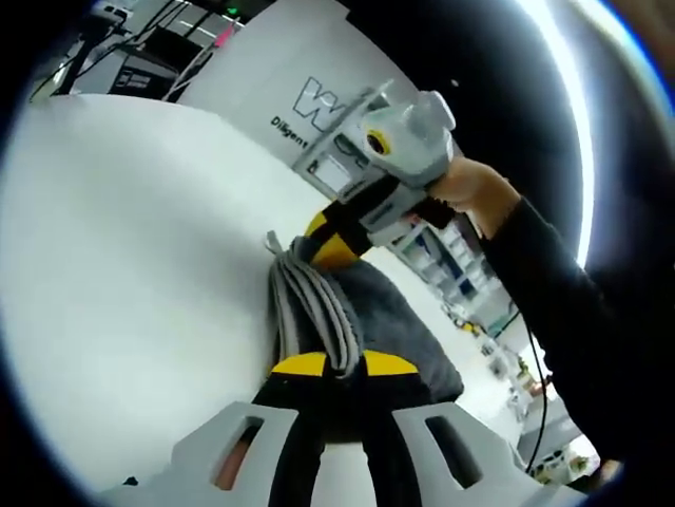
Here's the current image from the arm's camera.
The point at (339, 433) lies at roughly 10 cm from the camera.
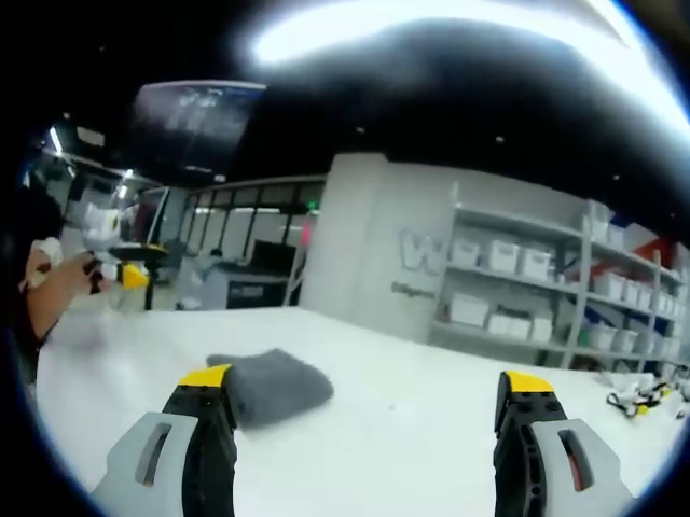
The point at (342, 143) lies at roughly 315 cm from the camera.
